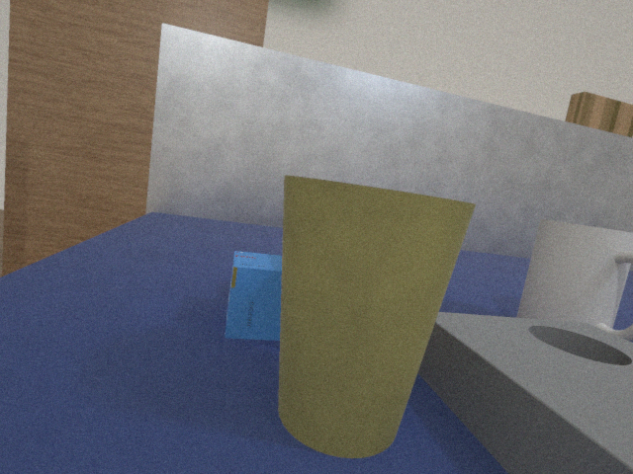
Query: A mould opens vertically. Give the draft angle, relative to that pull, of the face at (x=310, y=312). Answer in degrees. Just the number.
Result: 6
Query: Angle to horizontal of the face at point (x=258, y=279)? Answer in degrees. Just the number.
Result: 90
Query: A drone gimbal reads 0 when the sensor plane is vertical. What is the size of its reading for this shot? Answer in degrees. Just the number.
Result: 8
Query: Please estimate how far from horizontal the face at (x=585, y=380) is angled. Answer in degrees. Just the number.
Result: 0
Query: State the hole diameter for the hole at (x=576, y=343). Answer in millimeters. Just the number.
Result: 51
